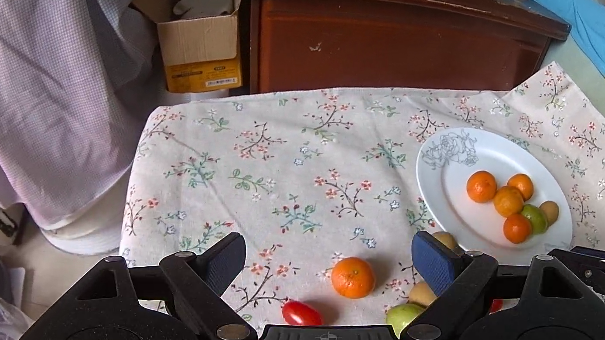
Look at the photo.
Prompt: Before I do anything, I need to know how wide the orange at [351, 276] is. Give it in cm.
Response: 3.2 cm

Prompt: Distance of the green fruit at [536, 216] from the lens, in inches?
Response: 11.1 in

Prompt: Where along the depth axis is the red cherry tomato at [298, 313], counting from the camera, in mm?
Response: 206 mm

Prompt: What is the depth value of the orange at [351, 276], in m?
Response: 0.224 m

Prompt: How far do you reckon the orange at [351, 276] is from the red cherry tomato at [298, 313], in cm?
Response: 4.7 cm

